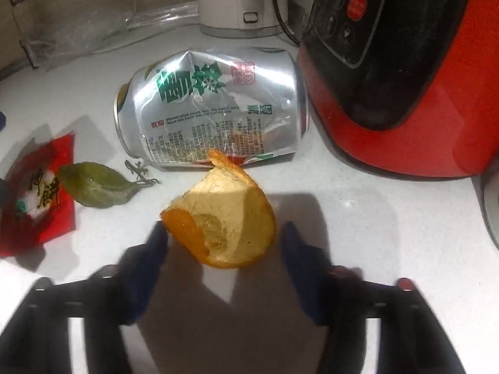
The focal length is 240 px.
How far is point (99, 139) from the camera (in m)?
0.20
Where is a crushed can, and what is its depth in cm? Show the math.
Location: (213, 117)
Edge pixels: (204, 49), (214, 149)
Size in the image = sqrt((214 - 204)^2 + (149 - 49)^2) = 100 px
Physical size: about 5.7 cm
Depth = focal length * physical size / size in the image = 240 * 5.7 / 100 = 13.7 cm
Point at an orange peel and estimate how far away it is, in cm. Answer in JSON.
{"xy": [225, 217], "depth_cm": 11.2}
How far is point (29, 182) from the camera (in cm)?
16.7
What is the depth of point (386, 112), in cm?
10.8
